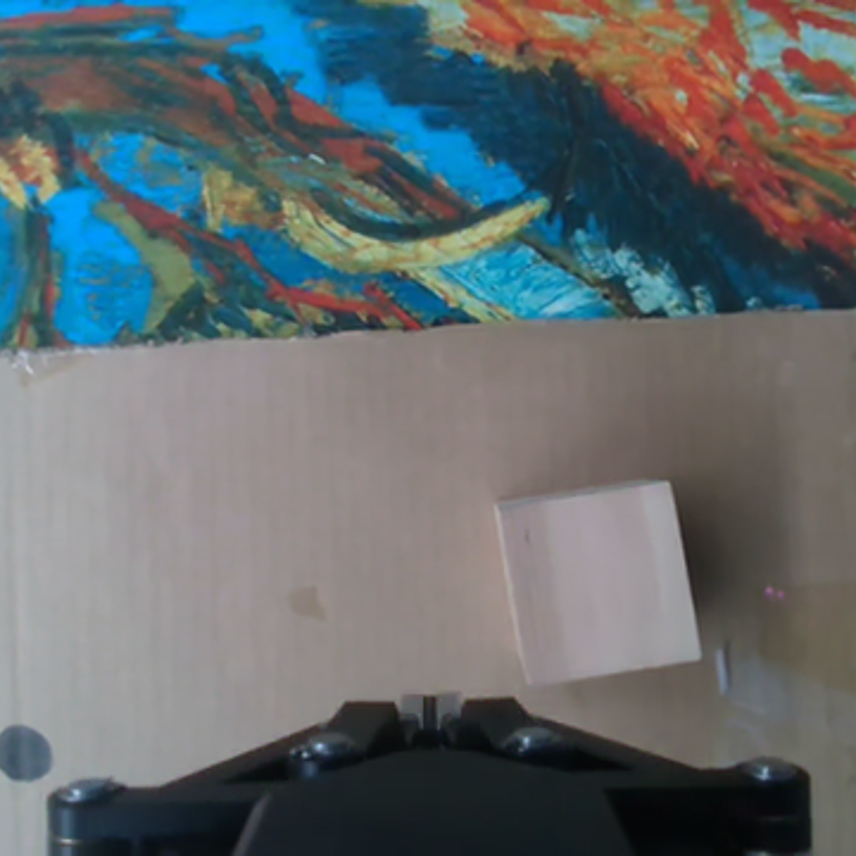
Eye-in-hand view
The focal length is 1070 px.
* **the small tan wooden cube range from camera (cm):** 36.0
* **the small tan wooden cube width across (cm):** 6.0
